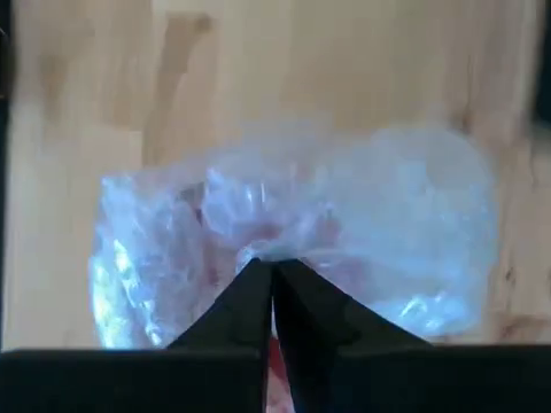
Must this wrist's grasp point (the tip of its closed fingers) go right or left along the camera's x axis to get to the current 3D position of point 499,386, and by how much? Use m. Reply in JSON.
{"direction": "right", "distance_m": 0.021}

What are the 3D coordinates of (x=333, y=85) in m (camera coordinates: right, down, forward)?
(0.033, -0.070, 0.218)

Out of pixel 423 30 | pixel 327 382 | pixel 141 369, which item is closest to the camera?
pixel 141 369

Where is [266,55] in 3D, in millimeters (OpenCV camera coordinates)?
(-6, -88, 218)

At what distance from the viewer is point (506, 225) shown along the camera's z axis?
22.0 centimetres

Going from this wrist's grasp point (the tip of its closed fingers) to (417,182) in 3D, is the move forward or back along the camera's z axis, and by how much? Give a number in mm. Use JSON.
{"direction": "forward", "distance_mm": 110}

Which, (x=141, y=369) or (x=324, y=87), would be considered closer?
(x=141, y=369)

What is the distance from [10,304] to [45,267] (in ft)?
0.13

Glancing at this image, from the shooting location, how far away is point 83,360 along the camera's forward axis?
0.104 feet

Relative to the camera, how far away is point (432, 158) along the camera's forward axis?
21.8 cm

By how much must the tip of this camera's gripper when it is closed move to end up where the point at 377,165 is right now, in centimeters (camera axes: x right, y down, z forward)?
(5.7, -4.2, 11.0)

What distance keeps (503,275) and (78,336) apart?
0.884ft

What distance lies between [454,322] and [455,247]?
0.04 metres

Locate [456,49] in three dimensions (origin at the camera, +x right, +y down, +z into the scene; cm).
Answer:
(9.8, -8.6, 21.2)

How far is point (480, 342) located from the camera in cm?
22.7

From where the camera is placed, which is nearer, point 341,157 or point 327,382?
point 327,382

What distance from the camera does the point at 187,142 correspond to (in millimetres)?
226

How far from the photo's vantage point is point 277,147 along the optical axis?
0.730 feet

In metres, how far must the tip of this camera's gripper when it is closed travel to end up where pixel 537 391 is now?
0.08

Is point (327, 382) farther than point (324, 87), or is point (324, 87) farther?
point (324, 87)

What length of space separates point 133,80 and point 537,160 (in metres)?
0.24

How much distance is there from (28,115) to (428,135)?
25.0 cm

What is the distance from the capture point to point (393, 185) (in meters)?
0.22

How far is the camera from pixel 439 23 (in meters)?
0.21

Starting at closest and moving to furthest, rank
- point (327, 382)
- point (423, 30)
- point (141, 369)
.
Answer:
1. point (141, 369)
2. point (327, 382)
3. point (423, 30)

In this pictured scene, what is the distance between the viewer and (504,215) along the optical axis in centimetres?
21.9

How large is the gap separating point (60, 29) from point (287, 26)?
0.472ft
